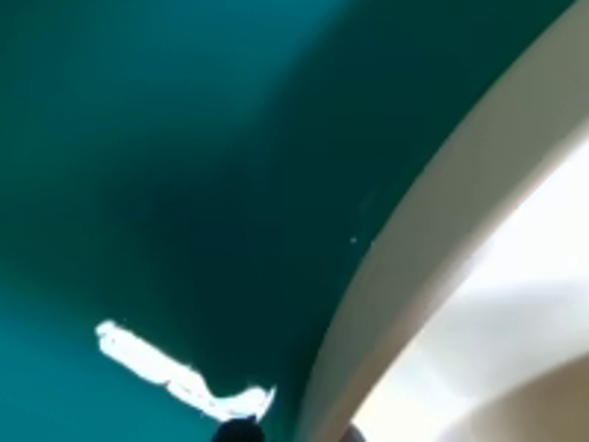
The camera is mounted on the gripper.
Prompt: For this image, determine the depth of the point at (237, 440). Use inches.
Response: 3.5 inches

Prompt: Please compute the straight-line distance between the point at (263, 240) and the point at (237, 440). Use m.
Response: 0.018 meters

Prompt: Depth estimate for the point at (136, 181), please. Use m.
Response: 0.080 meters

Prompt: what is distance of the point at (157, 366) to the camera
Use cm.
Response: 9.7 centimeters

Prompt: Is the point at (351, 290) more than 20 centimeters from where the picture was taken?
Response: no

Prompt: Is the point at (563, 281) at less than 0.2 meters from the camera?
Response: yes

